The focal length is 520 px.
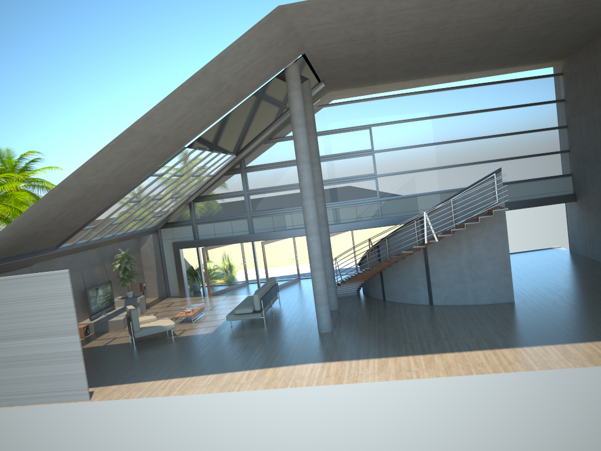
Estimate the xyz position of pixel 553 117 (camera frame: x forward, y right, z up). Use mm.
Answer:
(19255, 9369, 3984)

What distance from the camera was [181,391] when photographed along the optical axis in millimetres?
10614

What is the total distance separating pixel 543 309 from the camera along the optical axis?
1306 cm

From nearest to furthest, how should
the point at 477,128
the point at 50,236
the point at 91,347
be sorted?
the point at 50,236 → the point at 91,347 → the point at 477,128

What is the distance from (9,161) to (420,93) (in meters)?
18.7

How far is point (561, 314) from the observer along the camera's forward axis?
12443 millimetres

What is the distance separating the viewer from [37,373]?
1090 cm

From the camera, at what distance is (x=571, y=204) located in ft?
64.7

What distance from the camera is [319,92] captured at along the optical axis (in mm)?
18140

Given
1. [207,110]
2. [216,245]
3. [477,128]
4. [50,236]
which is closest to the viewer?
[207,110]

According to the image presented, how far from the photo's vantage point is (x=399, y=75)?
694 inches

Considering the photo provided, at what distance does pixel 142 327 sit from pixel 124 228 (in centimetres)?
410

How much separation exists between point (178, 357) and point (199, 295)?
26.9 feet

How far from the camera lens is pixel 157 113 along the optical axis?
10363 mm

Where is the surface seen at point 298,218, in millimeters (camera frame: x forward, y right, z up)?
(19779, -78, 256)

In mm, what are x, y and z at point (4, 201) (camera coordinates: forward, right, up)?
(20908, -11871, 955)

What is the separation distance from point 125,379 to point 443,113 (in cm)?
1400

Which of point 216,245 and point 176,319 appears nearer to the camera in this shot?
point 176,319

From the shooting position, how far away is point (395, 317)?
14.0 meters

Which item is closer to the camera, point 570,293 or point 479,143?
point 570,293

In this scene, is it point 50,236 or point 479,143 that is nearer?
point 50,236

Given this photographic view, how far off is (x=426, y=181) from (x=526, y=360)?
10.3m

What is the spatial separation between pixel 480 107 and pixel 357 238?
16.2 meters
